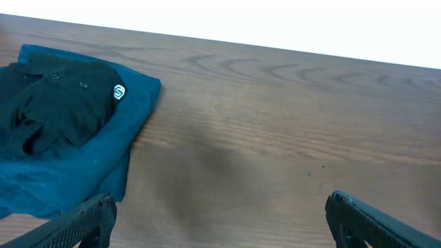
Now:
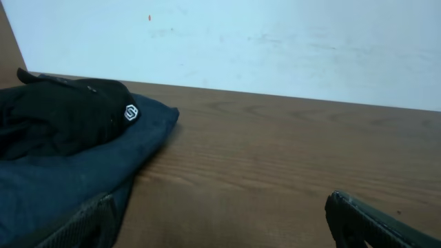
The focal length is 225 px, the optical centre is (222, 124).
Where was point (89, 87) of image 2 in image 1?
[81, 84]
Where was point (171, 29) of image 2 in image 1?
out of view
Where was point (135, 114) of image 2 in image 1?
[122, 92]
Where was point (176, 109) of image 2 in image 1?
[157, 79]
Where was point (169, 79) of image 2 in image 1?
[148, 25]
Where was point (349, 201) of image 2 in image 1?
on the gripper
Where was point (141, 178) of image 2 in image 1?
[135, 144]
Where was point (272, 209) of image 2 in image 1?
[233, 167]
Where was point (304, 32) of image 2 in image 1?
out of view
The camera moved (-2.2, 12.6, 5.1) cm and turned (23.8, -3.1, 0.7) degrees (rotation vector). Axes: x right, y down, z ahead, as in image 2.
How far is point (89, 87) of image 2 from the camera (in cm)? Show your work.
Match in image 1: (81, 84)
Lens distortion: small
With the camera's turn undone = (81, 84) rotated by (-23.8, 3.1, -0.7) degrees = (96, 180)
Shift in y = 180 - 87 = 93 px
Pixels from centre = 180 - 124 = 56 px
Depth = (focal length * move down - pixels from centre * move ahead) / shift = (225 * 12.6 - 56 * 5.1) / 93 = (2835 - 285.6) / 93 = 2549.4 / 93 = 27.4 cm
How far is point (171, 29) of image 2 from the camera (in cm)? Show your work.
Match in image 1: out of view, so can't triangulate
Depth: about 55.0 cm
